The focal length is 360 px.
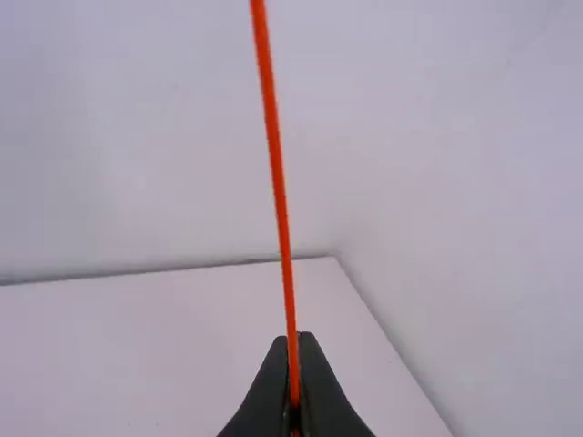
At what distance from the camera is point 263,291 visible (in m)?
0.620

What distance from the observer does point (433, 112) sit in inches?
23.85

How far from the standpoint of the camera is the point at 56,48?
26.9 cm

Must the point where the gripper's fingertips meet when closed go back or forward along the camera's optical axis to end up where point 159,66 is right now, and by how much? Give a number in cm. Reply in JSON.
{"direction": "forward", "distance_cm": 22.4}

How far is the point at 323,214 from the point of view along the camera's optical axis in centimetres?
68.2

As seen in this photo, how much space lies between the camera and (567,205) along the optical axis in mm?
535

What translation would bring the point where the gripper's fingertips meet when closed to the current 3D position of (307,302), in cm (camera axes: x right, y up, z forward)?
(2.7, -11.4, 57.1)

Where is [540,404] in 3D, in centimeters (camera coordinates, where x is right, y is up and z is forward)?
(38.9, -28.6, 55.5)

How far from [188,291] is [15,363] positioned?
219 millimetres

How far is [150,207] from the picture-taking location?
1.450 ft

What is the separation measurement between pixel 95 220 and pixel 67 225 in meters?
0.028

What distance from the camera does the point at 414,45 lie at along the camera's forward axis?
46.1 cm

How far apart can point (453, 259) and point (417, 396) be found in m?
0.262

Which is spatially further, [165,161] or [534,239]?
[534,239]

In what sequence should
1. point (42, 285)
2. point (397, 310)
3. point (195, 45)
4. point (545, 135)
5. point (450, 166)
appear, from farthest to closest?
point (397, 310)
point (450, 166)
point (545, 135)
point (42, 285)
point (195, 45)

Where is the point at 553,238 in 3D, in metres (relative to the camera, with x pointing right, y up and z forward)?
(0.403, -0.024, 0.546)

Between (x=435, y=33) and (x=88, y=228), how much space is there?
1.642 feet

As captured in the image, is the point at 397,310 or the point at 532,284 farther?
the point at 397,310

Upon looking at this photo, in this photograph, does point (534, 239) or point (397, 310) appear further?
point (397, 310)

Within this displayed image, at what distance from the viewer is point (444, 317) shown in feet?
2.171

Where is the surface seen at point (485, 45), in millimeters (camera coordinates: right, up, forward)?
(292, 270, 537)

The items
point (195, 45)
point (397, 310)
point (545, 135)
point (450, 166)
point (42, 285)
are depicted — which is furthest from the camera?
point (397, 310)

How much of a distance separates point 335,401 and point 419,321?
2.290 feet

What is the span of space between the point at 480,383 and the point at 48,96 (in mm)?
730

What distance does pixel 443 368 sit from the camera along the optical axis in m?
0.661

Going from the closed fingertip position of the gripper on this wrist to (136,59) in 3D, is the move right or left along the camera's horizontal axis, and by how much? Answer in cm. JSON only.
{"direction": "left", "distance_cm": 13.5}

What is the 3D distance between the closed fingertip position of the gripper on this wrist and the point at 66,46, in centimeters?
30.1
